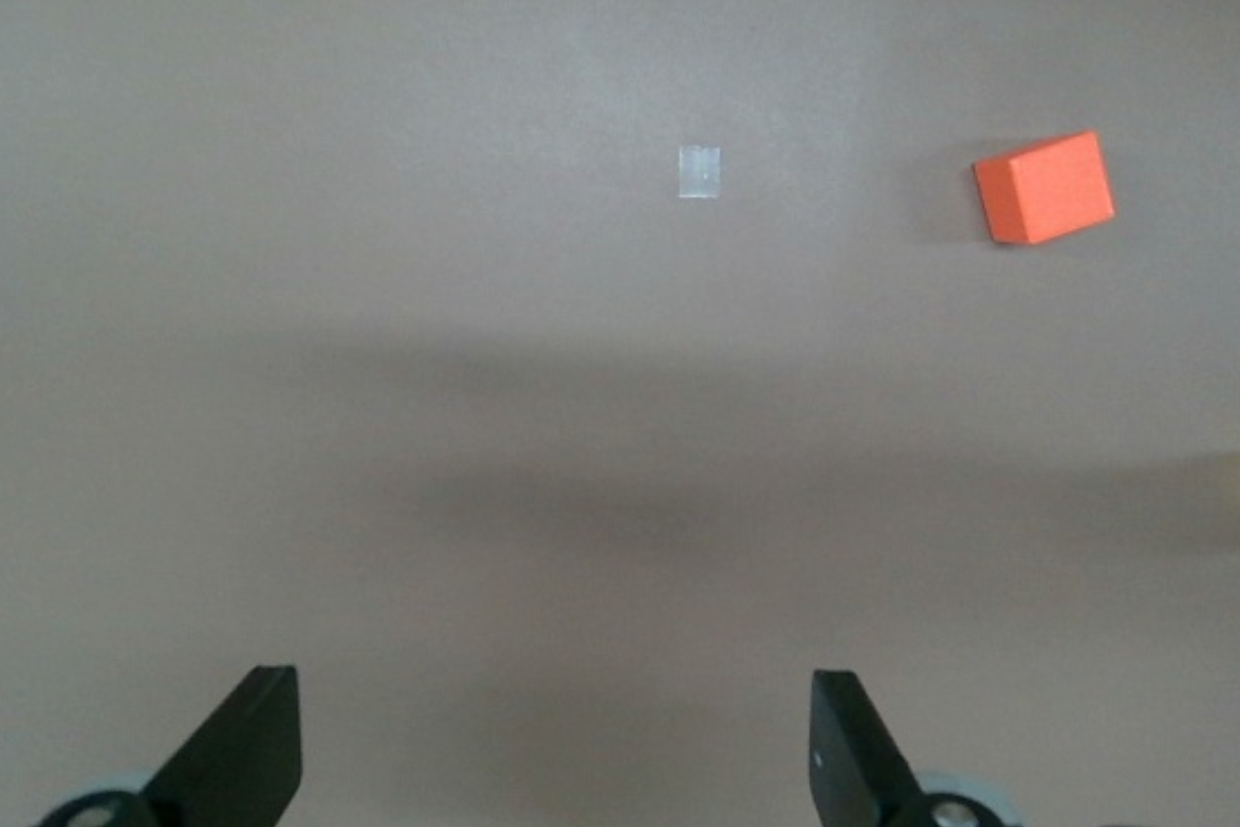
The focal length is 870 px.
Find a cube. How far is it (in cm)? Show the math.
Location: (1041, 189)
Edge pixels: (1034, 145), (1057, 236)
Size in the image = sqrt((1057 - 1034)^2 + (236 - 145)^2) = 94 px
Real size ≈ 5.1 cm
Depth = focal length * real size / size in the image = 870 * 5.1 / 94 = 47.2 cm
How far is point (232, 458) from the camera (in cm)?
54.3
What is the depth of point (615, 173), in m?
0.51
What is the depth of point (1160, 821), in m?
0.59
